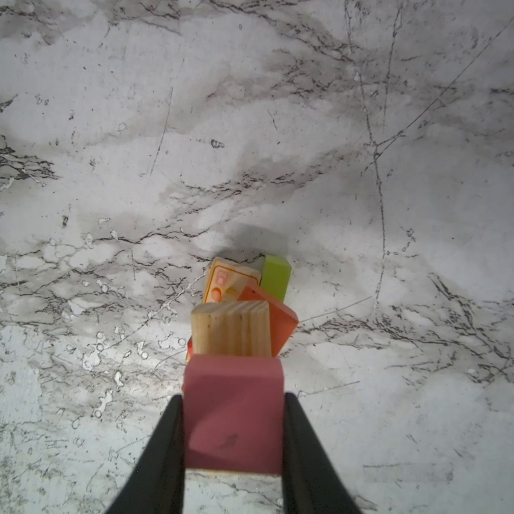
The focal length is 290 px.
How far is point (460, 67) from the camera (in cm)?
17.1
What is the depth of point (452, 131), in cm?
17.4
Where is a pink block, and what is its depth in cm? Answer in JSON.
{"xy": [232, 389], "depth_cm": 8.4}
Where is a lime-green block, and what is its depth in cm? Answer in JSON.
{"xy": [275, 268], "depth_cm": 16.1}
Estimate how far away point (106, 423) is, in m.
0.210
